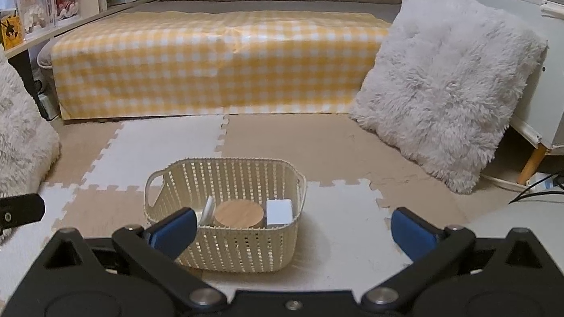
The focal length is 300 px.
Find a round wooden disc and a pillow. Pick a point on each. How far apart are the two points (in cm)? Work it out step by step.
Round wooden disc: at (232, 213), depth ≈ 39.1 cm
Pillow: at (441, 90), depth ≈ 50.2 cm
Offset across the image ≈ 39.8 cm
Depth offset = 50.2 - 39.1 = 11.1 cm
Distance = √(offset across the image² + depth offset²) = √(39.8² + 11.1²) = 41.3 cm
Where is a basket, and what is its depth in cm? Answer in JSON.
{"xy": [264, 249], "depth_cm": 32.5}
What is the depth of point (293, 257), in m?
0.39
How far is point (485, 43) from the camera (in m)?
0.45
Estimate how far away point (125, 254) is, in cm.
6.8
